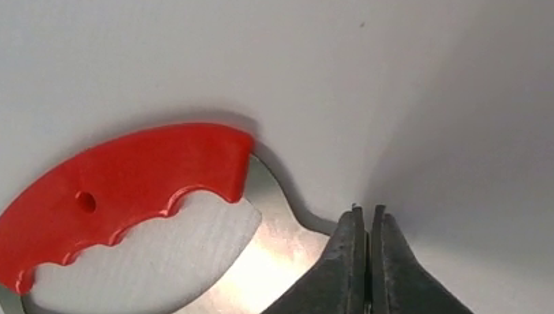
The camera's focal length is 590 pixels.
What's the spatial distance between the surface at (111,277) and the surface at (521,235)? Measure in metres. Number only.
0.131
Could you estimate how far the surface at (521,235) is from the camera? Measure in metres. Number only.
0.137
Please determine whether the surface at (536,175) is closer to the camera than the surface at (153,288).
Yes.
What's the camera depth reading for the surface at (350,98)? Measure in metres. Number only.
0.149
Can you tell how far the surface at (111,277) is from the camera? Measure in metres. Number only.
0.201
